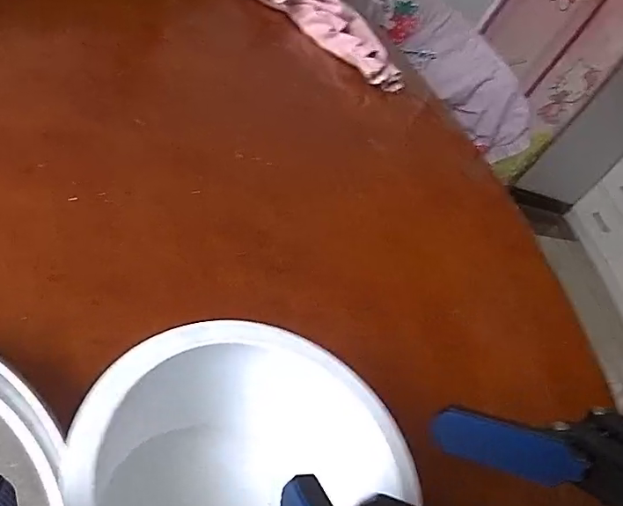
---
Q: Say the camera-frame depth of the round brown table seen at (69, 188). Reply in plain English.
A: Depth: 0.229 m.
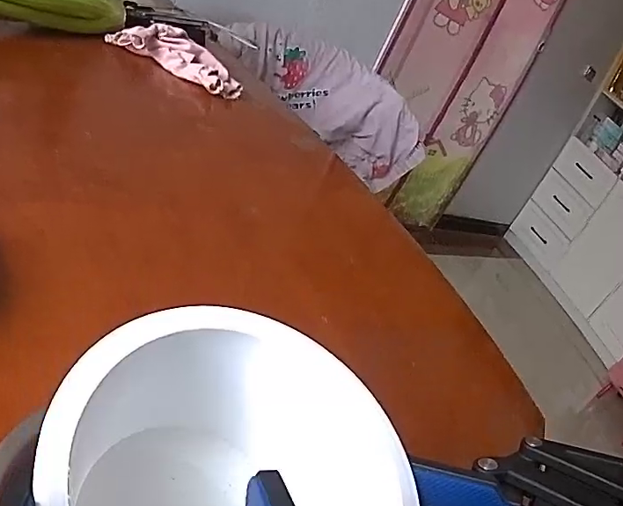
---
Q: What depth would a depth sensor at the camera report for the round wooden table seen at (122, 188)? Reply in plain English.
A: It's roughly 0.395 m from the lens.
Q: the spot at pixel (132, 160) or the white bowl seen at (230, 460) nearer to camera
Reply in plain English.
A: The white bowl seen at (230, 460), by the look of it.
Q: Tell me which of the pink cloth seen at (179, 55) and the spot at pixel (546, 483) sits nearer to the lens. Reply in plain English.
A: Looks like the spot at pixel (546, 483).
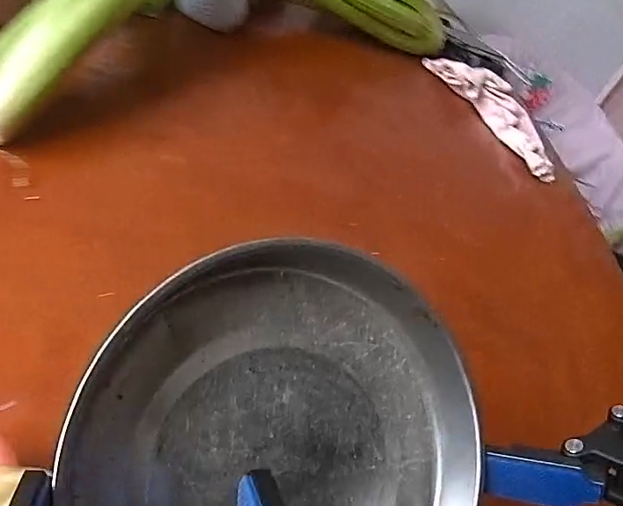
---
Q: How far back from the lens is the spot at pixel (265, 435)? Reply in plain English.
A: I'd estimate 0.148 m.
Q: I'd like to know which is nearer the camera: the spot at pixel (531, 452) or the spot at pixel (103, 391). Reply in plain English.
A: The spot at pixel (103, 391) is the nearer one.
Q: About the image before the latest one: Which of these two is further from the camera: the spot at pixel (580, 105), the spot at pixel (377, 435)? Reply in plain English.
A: It would be the spot at pixel (580, 105).
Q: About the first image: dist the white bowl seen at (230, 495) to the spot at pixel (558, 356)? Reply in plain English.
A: ~0.300 m
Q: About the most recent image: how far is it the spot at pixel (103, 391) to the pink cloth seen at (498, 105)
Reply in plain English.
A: I'd say 0.610 m.
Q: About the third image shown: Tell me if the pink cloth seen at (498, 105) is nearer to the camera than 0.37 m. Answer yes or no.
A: No
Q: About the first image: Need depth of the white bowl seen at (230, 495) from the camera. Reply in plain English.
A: Depth: 0.172 m.
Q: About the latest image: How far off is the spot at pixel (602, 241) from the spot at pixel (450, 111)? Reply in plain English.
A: About 0.246 m.
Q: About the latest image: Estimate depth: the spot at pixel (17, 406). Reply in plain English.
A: Its depth is about 0.194 m.
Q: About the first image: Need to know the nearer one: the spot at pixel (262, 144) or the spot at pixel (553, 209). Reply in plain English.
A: The spot at pixel (262, 144) is nearer.
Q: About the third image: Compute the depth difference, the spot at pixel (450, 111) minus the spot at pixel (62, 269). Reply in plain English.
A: It's 0.345 m farther away.
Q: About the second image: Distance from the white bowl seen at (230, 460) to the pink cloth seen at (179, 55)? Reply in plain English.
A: It comes to 0.600 m.
